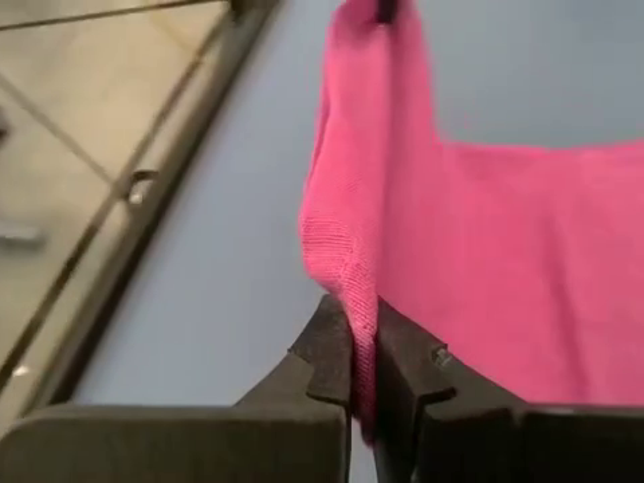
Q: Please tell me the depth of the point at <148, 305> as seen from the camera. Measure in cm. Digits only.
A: 32
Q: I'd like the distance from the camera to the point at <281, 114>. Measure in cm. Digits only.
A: 41
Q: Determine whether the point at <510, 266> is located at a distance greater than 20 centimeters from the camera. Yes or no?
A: yes
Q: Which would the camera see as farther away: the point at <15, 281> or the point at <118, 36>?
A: point at <118, 36>
